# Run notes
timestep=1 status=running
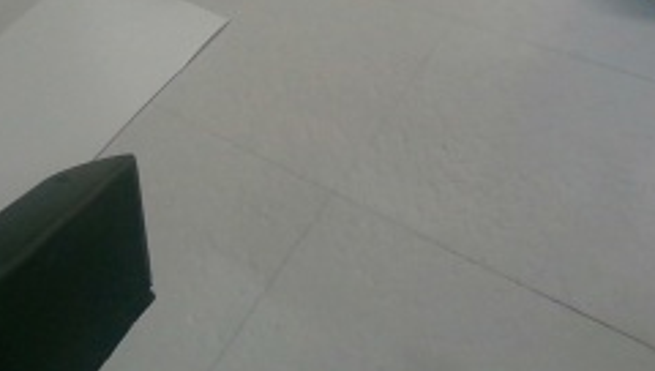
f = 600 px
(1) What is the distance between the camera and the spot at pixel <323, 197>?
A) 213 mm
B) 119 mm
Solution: A
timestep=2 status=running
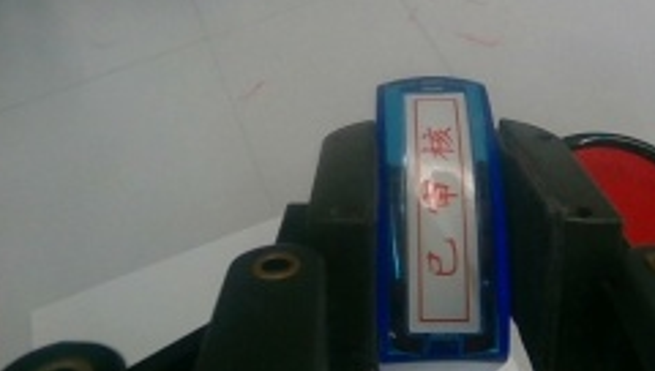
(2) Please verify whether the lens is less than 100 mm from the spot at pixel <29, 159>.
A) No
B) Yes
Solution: A
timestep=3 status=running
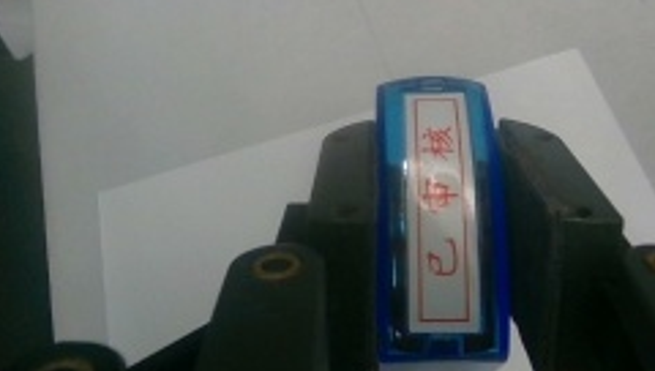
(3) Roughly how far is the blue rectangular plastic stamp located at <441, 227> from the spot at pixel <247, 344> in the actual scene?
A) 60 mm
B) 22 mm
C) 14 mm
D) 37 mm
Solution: D
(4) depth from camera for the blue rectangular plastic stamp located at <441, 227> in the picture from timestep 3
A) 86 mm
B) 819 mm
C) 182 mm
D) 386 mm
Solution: A
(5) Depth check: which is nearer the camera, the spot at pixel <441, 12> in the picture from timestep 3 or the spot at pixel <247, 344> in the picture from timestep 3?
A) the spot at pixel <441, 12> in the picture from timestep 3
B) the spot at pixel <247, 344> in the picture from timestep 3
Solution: B
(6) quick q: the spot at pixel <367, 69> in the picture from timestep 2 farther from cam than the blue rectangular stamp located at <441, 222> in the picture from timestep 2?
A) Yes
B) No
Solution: A
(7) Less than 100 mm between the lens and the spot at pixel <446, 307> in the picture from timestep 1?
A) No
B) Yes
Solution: A
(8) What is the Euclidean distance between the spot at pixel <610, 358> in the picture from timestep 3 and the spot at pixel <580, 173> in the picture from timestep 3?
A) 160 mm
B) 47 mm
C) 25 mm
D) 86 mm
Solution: C
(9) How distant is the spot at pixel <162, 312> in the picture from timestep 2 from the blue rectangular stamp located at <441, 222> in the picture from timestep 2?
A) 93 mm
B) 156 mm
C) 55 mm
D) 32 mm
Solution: B
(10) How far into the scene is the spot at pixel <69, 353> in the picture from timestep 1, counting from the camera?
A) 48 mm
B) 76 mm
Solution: B
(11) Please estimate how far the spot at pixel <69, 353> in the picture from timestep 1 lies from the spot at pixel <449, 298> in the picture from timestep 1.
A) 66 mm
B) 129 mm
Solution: B
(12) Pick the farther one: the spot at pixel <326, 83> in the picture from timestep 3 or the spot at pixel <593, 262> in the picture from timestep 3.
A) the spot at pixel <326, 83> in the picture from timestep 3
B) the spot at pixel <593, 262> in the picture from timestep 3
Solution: A
